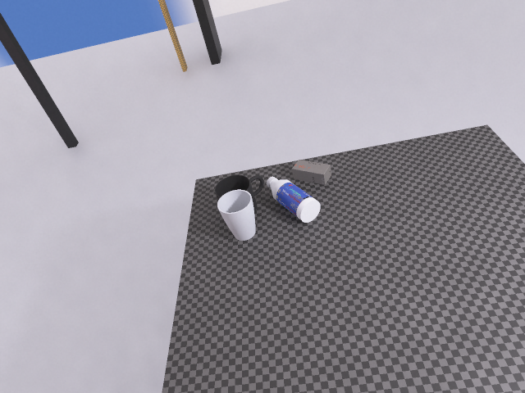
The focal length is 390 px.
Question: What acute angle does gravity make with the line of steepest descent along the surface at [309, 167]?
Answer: 88 degrees.

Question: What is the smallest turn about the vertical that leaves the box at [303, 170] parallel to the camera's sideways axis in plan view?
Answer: 31 degrees.

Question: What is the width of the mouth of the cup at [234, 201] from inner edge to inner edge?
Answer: 0.073 meters.

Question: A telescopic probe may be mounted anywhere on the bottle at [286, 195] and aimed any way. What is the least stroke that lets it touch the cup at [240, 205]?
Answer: 0.076 meters.

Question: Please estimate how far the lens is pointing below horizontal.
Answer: 39 degrees.

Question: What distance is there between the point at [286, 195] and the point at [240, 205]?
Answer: 0.110 meters.

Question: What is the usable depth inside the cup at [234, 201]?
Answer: 0.093 meters.

